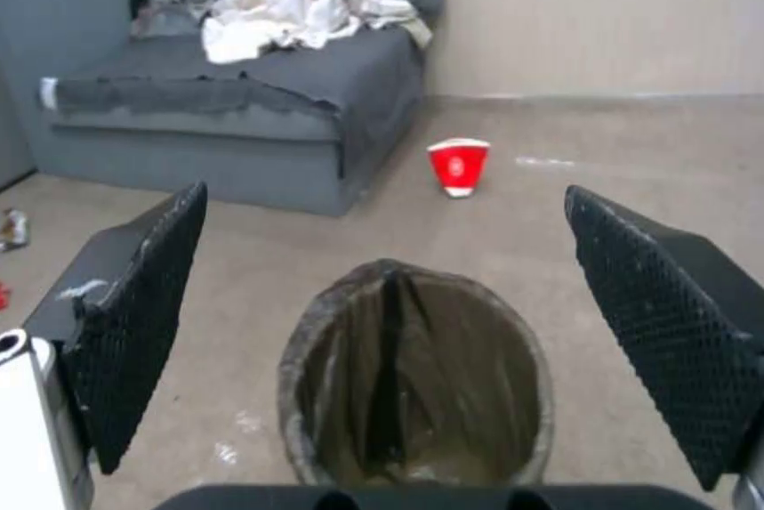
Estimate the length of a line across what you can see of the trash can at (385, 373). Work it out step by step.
Actual span: about 26.2 cm
Edge pixels: (278, 375), (548, 371)
Span in the image = sqrt((548 - 278)^2 + (375 - 371)^2) = 270 px
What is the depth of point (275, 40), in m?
1.27
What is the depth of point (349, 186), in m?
1.16
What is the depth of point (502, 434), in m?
0.48
